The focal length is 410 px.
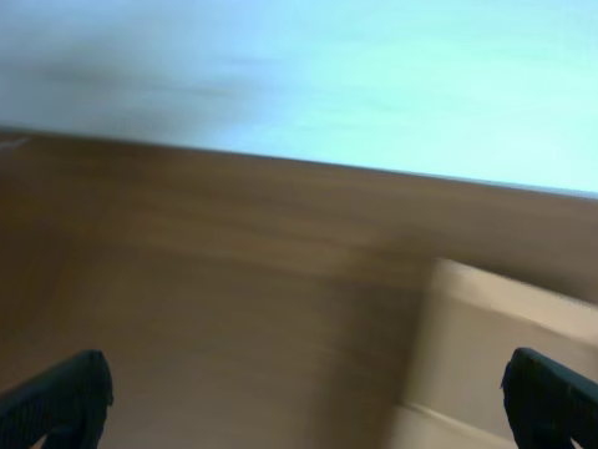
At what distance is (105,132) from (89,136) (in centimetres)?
3.2

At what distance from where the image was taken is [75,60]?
18.54 inches

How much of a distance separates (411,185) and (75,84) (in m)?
0.444

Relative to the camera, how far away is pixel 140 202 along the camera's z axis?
0.562 meters

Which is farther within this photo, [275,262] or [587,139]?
[275,262]

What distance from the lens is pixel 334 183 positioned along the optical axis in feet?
1.733

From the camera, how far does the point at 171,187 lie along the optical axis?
56.4cm

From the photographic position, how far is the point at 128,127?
585 millimetres

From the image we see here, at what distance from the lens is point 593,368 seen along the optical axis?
1.293 feet

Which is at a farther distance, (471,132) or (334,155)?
(334,155)

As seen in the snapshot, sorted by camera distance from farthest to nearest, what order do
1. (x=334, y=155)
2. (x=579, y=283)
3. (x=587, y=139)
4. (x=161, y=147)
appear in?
(x=161, y=147), (x=334, y=155), (x=579, y=283), (x=587, y=139)

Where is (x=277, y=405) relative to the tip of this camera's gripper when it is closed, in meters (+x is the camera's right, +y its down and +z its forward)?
(-0.025, 0.158, 0.332)

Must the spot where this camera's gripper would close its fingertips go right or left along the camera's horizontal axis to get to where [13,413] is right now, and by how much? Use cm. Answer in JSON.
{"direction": "left", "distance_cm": 4.9}

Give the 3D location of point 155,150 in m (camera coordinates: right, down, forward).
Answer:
(-0.209, -0.108, 0.596)

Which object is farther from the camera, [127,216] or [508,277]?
[127,216]

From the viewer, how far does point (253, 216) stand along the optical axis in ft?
1.727

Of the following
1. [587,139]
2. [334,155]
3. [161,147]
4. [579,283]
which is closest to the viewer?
[587,139]

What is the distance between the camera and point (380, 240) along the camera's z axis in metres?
0.487

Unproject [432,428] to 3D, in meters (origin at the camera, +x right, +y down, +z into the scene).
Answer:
(0.133, 0.203, 0.395)

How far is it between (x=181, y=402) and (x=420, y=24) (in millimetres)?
438

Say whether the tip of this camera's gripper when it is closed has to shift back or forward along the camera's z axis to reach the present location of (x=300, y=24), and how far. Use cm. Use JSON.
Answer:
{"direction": "forward", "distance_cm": 25.3}

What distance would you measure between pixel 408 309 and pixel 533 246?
0.165 meters

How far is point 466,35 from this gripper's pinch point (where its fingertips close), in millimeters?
320

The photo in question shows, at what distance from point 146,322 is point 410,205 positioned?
35.1cm

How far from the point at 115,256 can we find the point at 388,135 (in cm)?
37.7

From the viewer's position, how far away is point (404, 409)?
40.6 cm

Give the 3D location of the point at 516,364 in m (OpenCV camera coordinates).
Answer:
(0.049, 0.032, 0.089)
